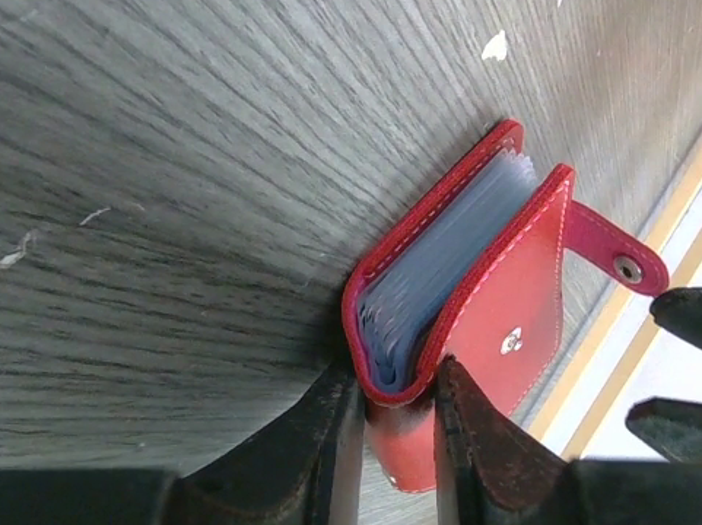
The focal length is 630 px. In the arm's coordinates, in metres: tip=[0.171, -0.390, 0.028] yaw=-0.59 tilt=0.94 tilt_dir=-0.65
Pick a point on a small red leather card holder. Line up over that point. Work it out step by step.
Small red leather card holder: pixel (496, 328)
Spot straight below the gripper: (351, 345)
Offset right in the image ≈ 0.023 m
Offset up in the image ≈ 0.003 m
Image right, in the arm's axes = (cos(yaw), sin(yaw)) = (cos(-0.59), sin(-0.59)) = (0.831, -0.556)
Image up, in the arm's axes = (-sin(yaw), cos(yaw)) = (0.556, 0.831)
Move = offset right × image right + offset up × image up = 0.023 × (0.831, -0.556) + 0.003 × (0.556, 0.831) = (0.021, -0.010) m
Goal = tip + move = (0.171, -0.390) + (0.021, -0.010) = (0.192, -0.400) m
Distance to move = √(0.021² + (-0.010)²) = 0.023 m
Lined up before moving (within 0.02 m)? 0.023 ≥ 0.02, so no
